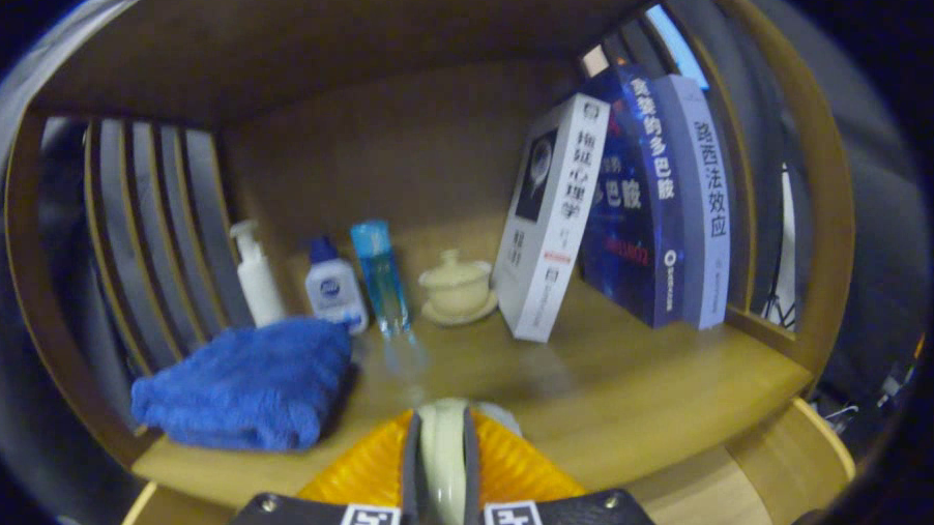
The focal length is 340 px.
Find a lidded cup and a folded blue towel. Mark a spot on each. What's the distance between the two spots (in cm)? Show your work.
Lidded cup: at (457, 288), depth: about 34.6 cm
Folded blue towel: at (244, 386), depth: about 18.6 cm
Gap in the image plane: about 16.2 cm
Depth gap = 34.6 - 18.6 = 16.0 cm
Distance = sqrt(gap in the image plane^2 + depth gap^2) = sqrt(16.2^2 + 16.0^2) = 22.8 cm
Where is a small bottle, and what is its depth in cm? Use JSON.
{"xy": [333, 291], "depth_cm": 38.8}
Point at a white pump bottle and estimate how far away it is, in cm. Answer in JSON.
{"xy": [258, 274], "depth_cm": 37.4}
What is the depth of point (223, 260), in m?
0.387
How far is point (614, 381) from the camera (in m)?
0.218
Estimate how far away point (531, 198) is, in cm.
33.5
